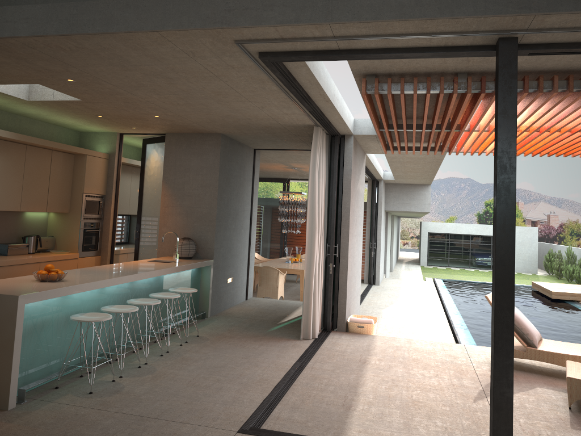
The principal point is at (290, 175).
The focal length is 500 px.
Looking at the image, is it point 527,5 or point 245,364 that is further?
point 245,364

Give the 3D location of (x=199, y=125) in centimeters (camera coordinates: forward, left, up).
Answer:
(759, 138, 76)

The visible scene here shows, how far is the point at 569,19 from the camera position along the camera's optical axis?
311 cm

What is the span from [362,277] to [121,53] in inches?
669

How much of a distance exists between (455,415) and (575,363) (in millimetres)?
1750

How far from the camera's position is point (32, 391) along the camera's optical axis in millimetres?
4423

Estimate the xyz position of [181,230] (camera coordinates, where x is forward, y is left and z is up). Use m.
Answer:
(8.22, 1.78, -0.89)

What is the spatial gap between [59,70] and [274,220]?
12700mm

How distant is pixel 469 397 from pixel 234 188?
17.1 feet

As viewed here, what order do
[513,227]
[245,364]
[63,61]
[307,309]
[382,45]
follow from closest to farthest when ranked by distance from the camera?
[513,227]
[382,45]
[63,61]
[245,364]
[307,309]

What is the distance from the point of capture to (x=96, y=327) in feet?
17.6

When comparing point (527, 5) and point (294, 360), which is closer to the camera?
point (527, 5)

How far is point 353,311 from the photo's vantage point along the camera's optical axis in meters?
8.51

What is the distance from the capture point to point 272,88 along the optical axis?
5.15m

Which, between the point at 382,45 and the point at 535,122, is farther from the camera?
the point at 535,122

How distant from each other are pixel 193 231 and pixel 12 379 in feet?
14.0

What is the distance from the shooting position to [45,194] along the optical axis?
24.7 ft

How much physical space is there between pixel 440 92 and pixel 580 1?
1.42 m

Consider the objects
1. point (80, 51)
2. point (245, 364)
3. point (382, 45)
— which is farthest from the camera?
point (245, 364)

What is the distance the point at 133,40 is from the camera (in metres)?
3.89

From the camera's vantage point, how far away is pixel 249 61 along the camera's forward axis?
4274 mm

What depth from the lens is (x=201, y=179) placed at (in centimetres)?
822

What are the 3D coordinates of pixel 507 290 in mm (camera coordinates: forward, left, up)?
(3307, -1431, -758)
